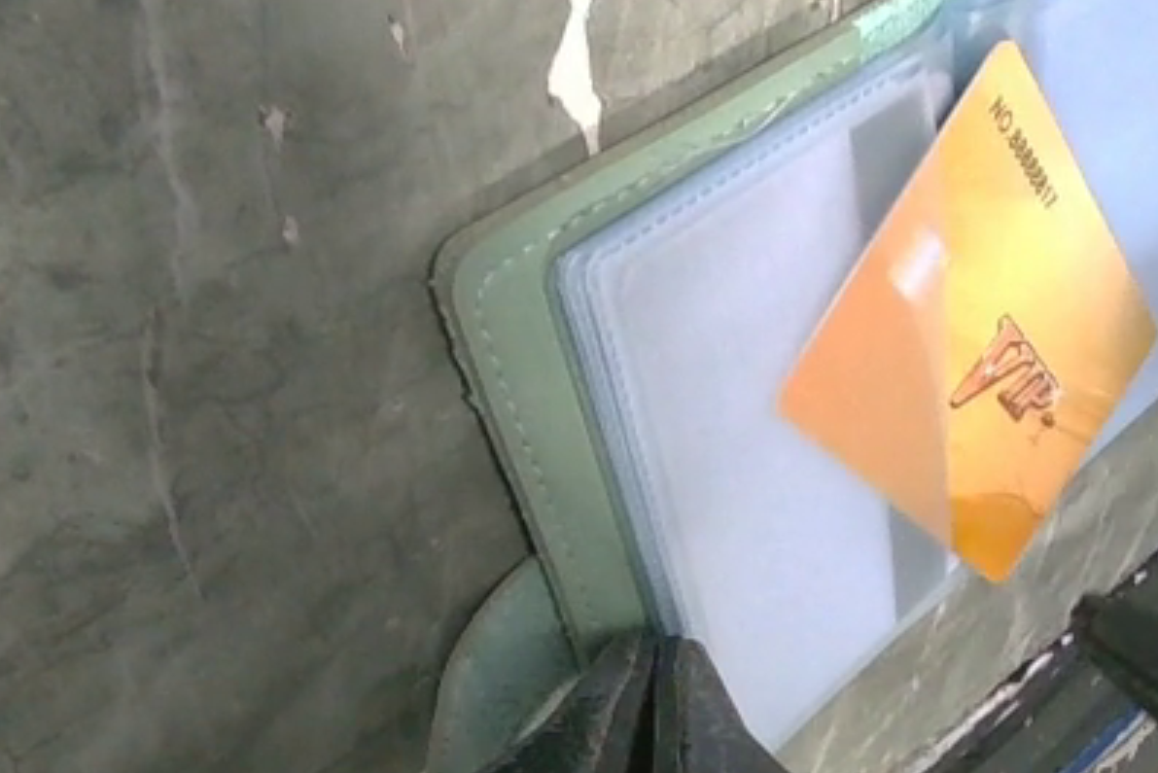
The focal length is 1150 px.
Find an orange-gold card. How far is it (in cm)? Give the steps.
Location: (987, 333)
Endpoints: (885, 495), (1084, 179)
Span in the image = sqrt((1084 - 885)^2 + (495 - 179)^2) = 373 px
Physical span: about 5.4 cm
Distance = focal length * physical span / span in the image = 1150 * 5.4 / 373 = 16.6 cm
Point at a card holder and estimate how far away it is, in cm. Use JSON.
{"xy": [774, 558], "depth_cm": 15.5}
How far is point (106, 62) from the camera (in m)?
0.084
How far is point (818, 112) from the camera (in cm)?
12.6
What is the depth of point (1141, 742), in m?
0.338
